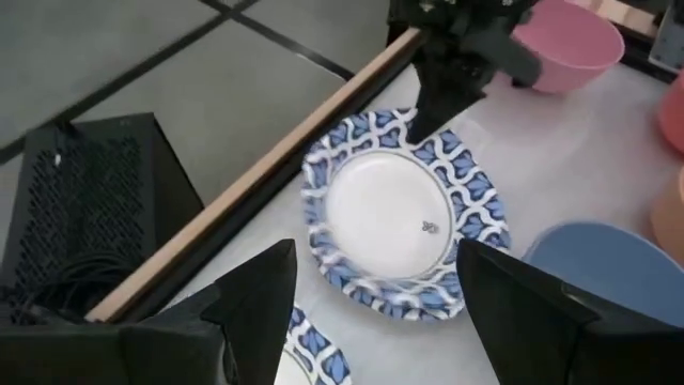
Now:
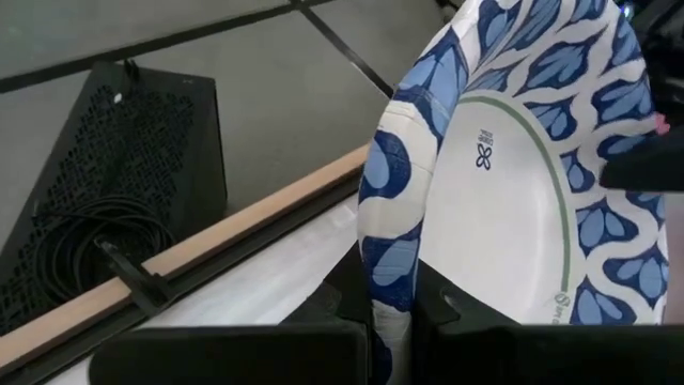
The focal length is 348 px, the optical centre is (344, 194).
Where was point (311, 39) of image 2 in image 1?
[251, 42]
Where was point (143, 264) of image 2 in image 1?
[87, 315]
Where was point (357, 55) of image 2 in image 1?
[305, 46]
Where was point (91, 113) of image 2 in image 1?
[38, 182]
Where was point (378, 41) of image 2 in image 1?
[318, 24]
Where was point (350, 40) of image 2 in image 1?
[289, 31]
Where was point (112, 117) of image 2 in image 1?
[60, 179]
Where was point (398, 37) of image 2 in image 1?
[336, 15]
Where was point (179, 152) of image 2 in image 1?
[135, 194]
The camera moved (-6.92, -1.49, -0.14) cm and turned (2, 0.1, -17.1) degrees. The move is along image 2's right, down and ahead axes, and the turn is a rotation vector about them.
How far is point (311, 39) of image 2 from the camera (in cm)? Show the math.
Same point in image 1: (251, 42)
Lens distortion: small
Corrected for the turn = (251, 42) rotated by (-2, -0.1, 17.1) degrees = (298, 36)
Shift in x = 298 - 311 = -13 px
Pixels from centre = 298 - 344 = -46 px
Depth = (focal length * move right - pixels from centre * move ahead) / shift = (348 * (-6.92) - (-46) * (-0.14)) / (-13) = (-2408.16 - 6.44) / (-13) = -2414.6 / (-13) = 185.7 cm
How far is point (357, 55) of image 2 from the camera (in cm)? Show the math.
Same point in image 1: (305, 46)
Lens distortion: small
Corrected for the turn = (305, 46) rotated by (-2, -0.1, 17.1) degrees = (348, 55)
Shift in x = 348 - 357 = -9 px, too small to triangulate
Depth ≈ 185.7 cm
